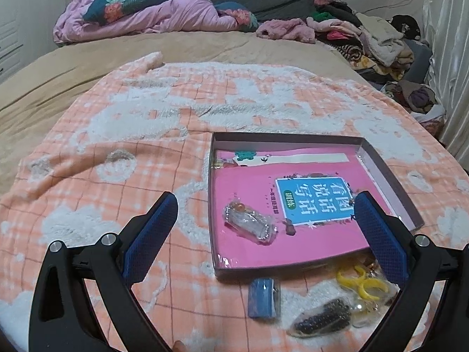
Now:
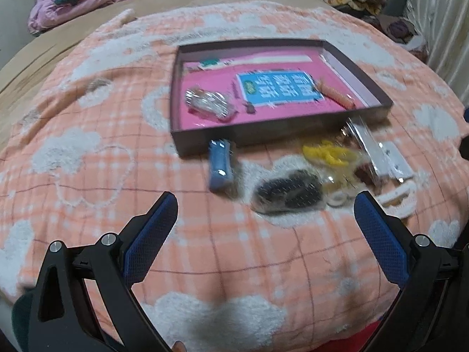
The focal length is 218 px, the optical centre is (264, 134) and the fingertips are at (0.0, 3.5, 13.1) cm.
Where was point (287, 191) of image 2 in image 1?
[323, 325]
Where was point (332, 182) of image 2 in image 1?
[360, 310]
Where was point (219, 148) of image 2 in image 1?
[263, 289]
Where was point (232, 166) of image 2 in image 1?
[275, 302]
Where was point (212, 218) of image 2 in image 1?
[251, 342]
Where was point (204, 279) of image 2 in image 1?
out of view
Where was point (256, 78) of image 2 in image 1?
[296, 187]
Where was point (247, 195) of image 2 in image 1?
[284, 321]
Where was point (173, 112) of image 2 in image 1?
[212, 233]
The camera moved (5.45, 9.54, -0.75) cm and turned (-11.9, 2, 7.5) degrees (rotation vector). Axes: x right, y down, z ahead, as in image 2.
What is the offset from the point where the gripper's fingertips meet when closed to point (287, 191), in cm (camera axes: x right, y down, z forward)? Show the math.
Match in image 1: (323, 325)
Lens distortion: too large to triangulate
Depth by eye ≈ 19.4 cm
Right of the camera = (x - centre x) × depth / focal length = (287 - 264) × 19.4 / 218 = 2.0 cm
Down from the camera = (y - centre y) × depth / focal length = (191 - 134) × 19.4 / 218 = 5.1 cm
Offset = (right, down, depth) - fingertips = (2.0, 5.1, 19.4) - (0.0, 3.5, 13.1) = (2.0, 1.6, 6.3) cm
If I closed now, would that point be between the fingertips? no
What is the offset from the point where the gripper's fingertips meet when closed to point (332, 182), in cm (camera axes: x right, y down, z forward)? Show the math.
Match in image 1: (360, 310)
Lens distortion: too large to triangulate
Depth by eye ≈ 21.5 cm
Right of the camera ≈ 7.0 cm
Down from the camera ≈ 5.0 cm
Offset = (right, down, depth) - fingertips = (7.0, 5.0, 21.5) - (0.0, 3.5, 13.1) = (7.0, 1.5, 8.4) cm
If I closed now, would that point be between the fingertips? no
